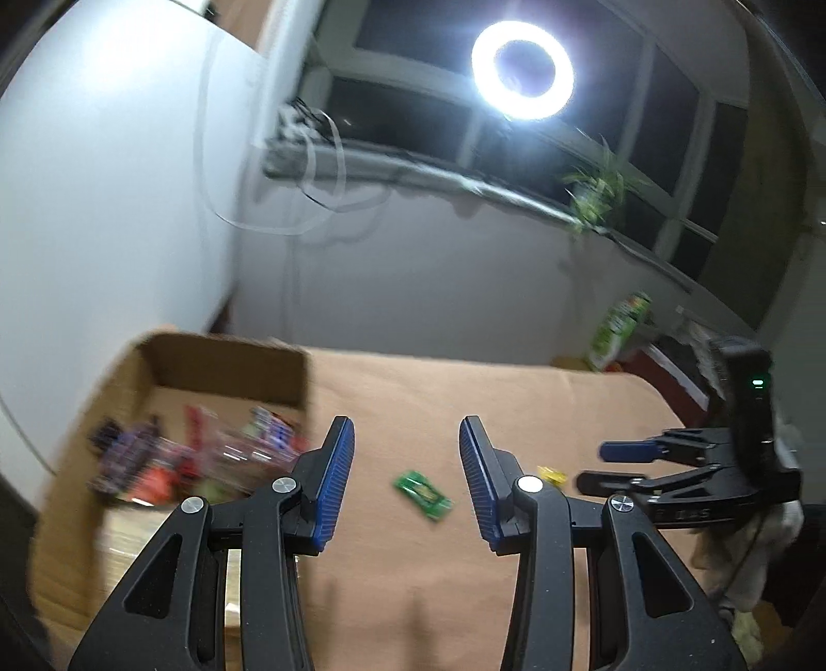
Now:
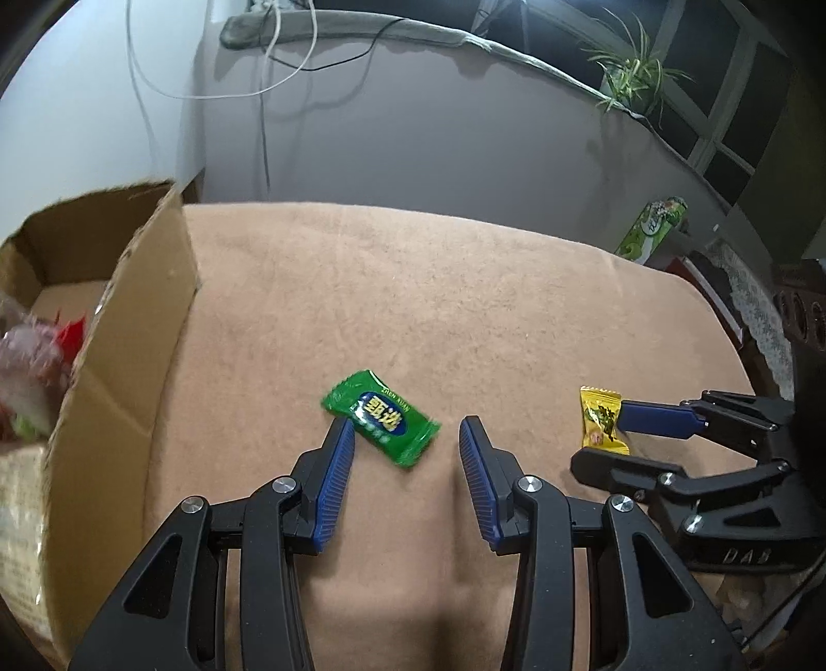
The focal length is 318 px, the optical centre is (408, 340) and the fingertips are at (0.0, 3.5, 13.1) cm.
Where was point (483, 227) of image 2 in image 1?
[475, 370]
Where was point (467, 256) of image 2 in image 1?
[467, 394]
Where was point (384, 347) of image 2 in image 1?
[426, 453]
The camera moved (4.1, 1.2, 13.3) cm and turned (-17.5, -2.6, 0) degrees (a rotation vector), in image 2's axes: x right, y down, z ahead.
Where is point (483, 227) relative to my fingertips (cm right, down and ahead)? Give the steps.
In image 1: (475, 370)
Lens distortion: too large to triangulate
Depth ≈ 25.1 cm
Right of the camera ≈ 6.4 cm
Down from the camera ≈ -9.5 cm
From the fingertips = (right, down, depth) - fingertips = (6.4, -9.5, 25.1) - (0.0, 3.5, 13.1) = (6.4, -13.0, 12.0) cm
Between the fingers? no
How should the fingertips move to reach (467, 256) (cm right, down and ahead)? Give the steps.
In image 1: (467, 394)
Lens distortion: too large to triangulate
Depth ≈ 21.8 cm
Right of the camera ≈ 4.3 cm
Down from the camera ≈ -6.0 cm
From the fingertips = (right, down, depth) - fingertips = (4.3, -6.0, 21.8) - (0.0, 3.5, 13.1) = (4.3, -9.5, 8.7) cm
Between the fingers? no
